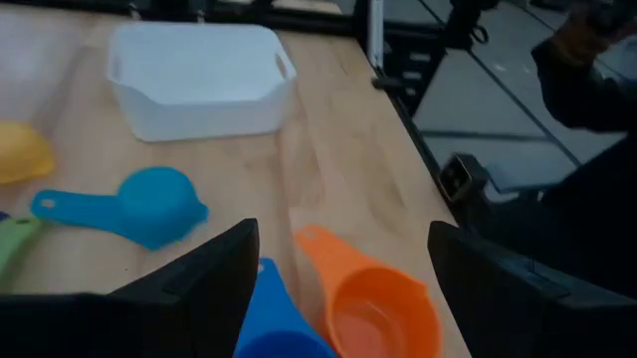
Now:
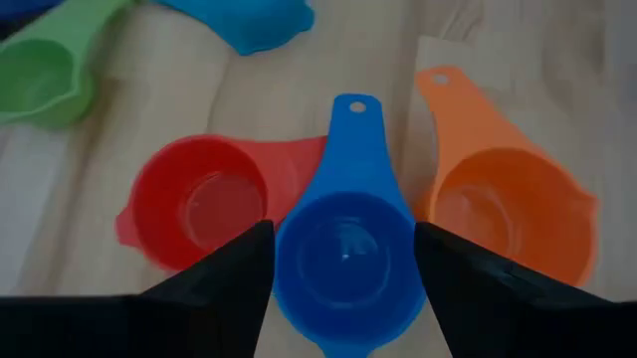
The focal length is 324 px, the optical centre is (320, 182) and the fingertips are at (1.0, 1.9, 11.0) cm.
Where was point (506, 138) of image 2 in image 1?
[361, 263]
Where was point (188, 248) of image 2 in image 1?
out of view
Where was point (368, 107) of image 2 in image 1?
[267, 267]
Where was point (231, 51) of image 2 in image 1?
[142, 248]
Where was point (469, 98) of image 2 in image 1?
[331, 244]
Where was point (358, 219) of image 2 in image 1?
[283, 354]
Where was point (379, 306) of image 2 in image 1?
out of view
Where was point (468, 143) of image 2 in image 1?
[339, 274]
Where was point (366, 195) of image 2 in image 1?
[282, 332]
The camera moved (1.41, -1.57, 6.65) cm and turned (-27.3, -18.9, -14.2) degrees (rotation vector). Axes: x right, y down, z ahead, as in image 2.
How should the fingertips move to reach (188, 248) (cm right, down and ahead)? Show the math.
Same point in image 1: out of view, so can't triangulate
Estimated depth ≈ 18.4 cm
Right of the camera = (x - centre x) × depth / focal length = (188 - 320) × 18.4 / 324 = -7.5 cm
Down from the camera = (y - centre y) × depth / focal length = (248 - 182) × 18.4 / 324 = 3.7 cm
From the fingertips = (right, down, depth) - fingertips = (-7.5, 3.7, 18.4) - (1.0, 1.9, 11.0) = (-8.5, 1.8, 7.4) cm
Is that point where the fingertips would close? no
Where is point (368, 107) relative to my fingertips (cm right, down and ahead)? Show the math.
Same point in image 1: (267, 267)
Lens distortion: small
Without the rotation = (267, 267) rotated by (27.3, 18.9, 14.2) degrees = (376, 108)
Parallax in x = 376 - 368 = 8 px, too small to triangulate
Estimated depth ≈ 18.4 cm
Right of the camera = (x - centre x) × depth / focal length = (368 - 320) × 18.4 / 324 = 2.7 cm
Down from the camera = (y - centre y) × depth / focal length = (107 - 182) × 18.4 / 324 = -4.3 cm
From the fingertips = (right, down, depth) - fingertips = (2.7, -4.3, 18.4) - (1.0, 1.9, 11.0) = (1.7, -6.2, 7.4) cm
Is that point where the fingertips would close? no
